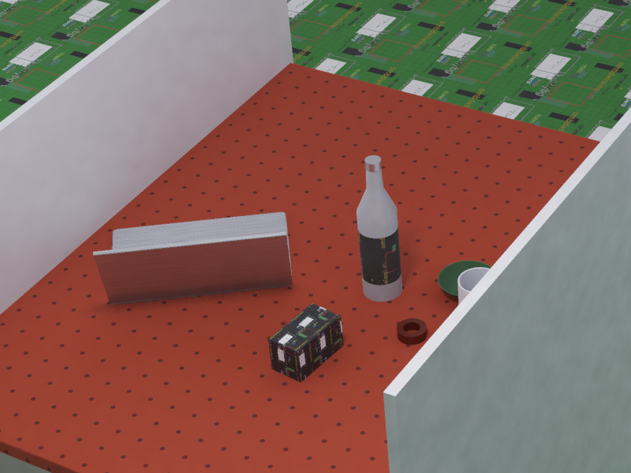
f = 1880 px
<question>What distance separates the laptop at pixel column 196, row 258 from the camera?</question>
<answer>3.50 m</answer>
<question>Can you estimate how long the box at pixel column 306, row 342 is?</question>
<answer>0.15 m</answer>
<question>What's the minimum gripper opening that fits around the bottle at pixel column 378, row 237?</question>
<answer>0.07 m</answer>
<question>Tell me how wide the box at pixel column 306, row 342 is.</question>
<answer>0.10 m</answer>
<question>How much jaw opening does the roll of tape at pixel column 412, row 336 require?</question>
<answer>0.05 m</answer>
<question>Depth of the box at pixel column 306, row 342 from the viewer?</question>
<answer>3.39 m</answer>
